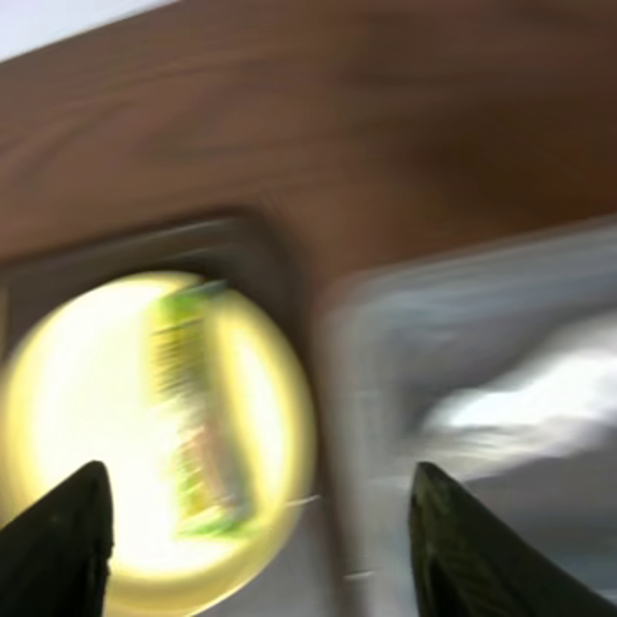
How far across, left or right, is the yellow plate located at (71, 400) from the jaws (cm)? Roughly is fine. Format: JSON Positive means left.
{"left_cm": 11}

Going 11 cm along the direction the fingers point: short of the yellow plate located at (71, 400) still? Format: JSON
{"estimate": true}

